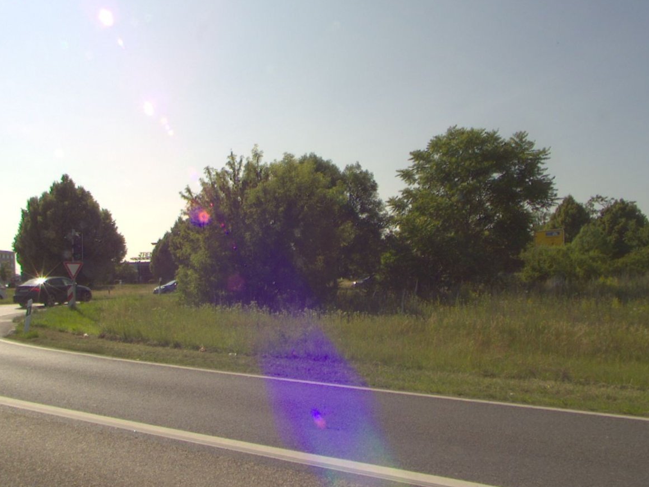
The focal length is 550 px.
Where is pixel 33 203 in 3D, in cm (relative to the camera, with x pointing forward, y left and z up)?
(4673, 2600, 352)

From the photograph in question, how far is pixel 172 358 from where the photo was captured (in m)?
10.6

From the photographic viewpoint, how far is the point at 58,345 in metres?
12.5

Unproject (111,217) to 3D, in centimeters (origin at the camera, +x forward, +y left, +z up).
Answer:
(4912, 1965, 239)

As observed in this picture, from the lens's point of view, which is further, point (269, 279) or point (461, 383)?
point (269, 279)

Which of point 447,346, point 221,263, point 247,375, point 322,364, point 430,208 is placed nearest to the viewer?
point 247,375

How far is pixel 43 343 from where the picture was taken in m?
12.9

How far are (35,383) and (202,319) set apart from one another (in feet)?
30.9

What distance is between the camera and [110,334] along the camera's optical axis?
556 inches

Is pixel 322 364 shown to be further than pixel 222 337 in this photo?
No

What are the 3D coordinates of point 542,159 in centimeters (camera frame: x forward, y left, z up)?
(3382, -1228, 453)

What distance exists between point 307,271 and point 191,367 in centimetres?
1787

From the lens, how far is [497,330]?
13.0m

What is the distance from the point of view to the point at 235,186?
2548cm

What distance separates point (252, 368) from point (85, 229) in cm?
4154

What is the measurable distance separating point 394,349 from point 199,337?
192 inches

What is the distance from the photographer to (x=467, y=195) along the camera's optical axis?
98.4 feet

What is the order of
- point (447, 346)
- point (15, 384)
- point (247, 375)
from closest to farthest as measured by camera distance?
point (15, 384) → point (247, 375) → point (447, 346)

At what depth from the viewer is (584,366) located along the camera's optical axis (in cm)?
978

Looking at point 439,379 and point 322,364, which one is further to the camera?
point 322,364

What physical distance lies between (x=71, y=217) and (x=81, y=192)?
386 centimetres

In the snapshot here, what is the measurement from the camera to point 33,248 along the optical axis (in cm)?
4507

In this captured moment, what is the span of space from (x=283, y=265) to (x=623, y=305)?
13110mm
